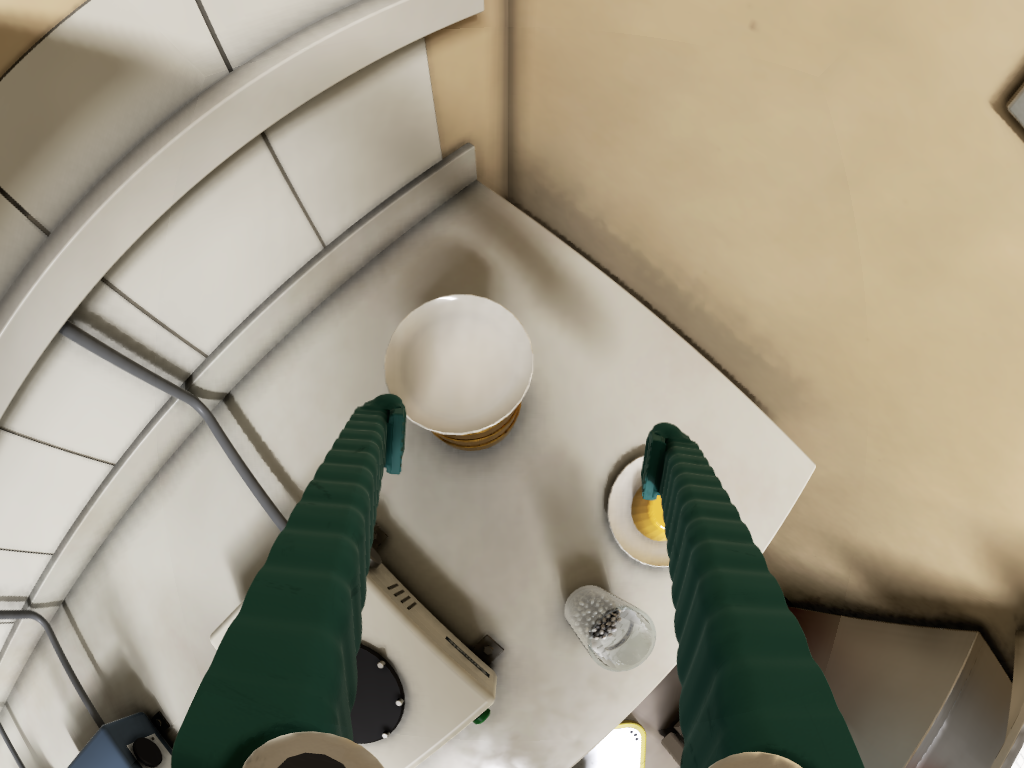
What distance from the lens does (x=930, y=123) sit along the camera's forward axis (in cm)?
20.0

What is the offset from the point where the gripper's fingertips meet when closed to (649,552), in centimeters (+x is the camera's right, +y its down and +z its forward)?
(14.4, 14.7, 16.6)

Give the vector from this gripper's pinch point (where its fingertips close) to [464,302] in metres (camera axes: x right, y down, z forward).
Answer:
(-0.053, -0.115, 0.112)

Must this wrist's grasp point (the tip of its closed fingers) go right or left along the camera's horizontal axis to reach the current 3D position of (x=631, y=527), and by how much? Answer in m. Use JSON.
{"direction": "right", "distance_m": 0.124}

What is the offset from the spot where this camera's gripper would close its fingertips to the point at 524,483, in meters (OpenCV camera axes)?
(0.005, 0.070, 0.197)

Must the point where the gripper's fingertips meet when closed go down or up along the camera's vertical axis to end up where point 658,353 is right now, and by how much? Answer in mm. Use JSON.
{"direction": "up", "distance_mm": 79}

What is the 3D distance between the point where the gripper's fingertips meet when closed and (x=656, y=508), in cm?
22.4

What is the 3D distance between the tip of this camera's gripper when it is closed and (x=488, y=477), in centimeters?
21.2

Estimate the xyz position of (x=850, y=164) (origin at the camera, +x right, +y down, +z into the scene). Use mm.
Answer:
(298, -193, 289)

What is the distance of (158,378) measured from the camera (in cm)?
38.5

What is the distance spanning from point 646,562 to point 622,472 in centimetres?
10.5

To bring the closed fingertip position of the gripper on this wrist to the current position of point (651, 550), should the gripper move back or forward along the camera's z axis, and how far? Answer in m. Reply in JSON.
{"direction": "forward", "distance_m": 0.168}

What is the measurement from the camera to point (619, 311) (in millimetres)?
567

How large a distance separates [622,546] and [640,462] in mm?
97

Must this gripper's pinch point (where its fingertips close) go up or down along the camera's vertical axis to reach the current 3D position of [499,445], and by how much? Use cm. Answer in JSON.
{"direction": "down", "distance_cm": 2.9}

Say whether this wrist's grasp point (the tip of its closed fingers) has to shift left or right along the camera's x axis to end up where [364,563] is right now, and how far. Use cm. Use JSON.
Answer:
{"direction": "left", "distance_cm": 5.1}

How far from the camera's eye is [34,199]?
18.3cm

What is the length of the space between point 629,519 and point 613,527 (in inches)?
0.93

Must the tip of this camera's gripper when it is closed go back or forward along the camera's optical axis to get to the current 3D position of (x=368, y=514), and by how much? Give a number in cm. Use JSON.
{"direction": "back", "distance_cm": 16.4}

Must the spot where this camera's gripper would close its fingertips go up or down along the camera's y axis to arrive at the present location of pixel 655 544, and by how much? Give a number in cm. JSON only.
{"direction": "down", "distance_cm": 13.9}
